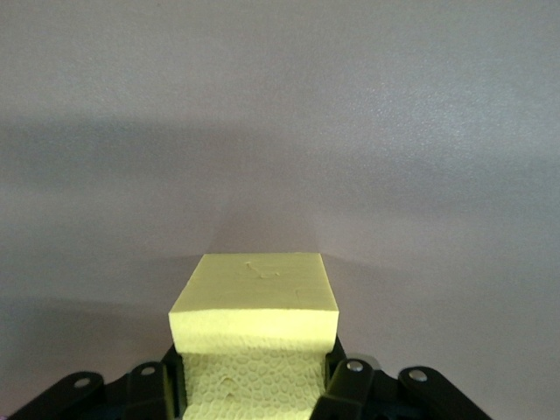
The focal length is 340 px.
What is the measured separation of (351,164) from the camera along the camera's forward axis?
0.167 meters

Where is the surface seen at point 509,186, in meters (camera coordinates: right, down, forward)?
(0.115, -0.012, 0.170)

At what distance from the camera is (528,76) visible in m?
0.158

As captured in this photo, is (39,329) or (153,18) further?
(39,329)

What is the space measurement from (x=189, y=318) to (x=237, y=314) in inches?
0.66

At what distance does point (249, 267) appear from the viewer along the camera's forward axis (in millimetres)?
157

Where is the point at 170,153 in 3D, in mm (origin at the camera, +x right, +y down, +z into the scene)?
(-55, -28, 165)

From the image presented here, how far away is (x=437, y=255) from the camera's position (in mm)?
178

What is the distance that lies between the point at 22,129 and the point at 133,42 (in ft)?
0.228

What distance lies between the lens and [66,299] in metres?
0.181

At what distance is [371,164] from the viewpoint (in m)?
0.167

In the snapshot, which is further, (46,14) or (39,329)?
(39,329)

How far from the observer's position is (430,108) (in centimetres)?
16.1

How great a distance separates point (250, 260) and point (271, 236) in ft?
0.057

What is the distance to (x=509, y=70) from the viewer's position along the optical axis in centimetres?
15.7

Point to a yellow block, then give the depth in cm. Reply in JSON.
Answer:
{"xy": [253, 327], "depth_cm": 11.8}

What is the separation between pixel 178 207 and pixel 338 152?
84 mm
